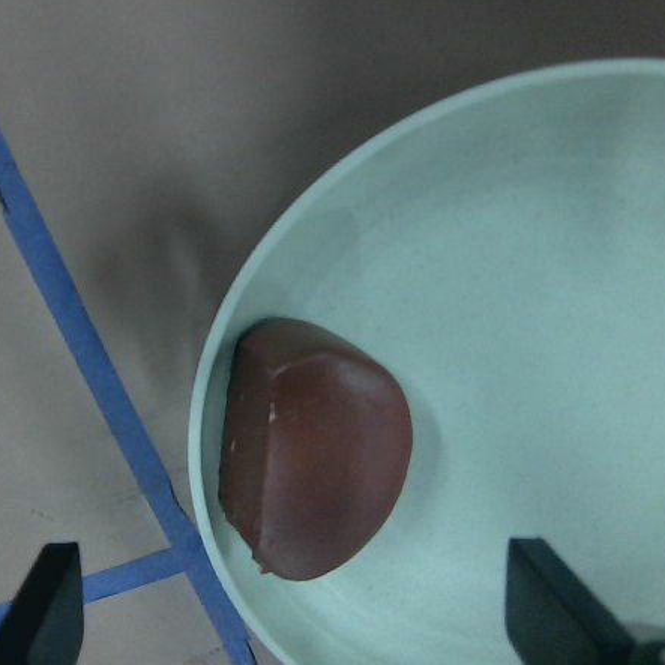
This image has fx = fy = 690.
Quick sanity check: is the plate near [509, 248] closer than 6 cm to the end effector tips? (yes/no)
No
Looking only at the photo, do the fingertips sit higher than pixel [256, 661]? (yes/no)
Yes
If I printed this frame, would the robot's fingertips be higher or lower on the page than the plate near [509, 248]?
Lower
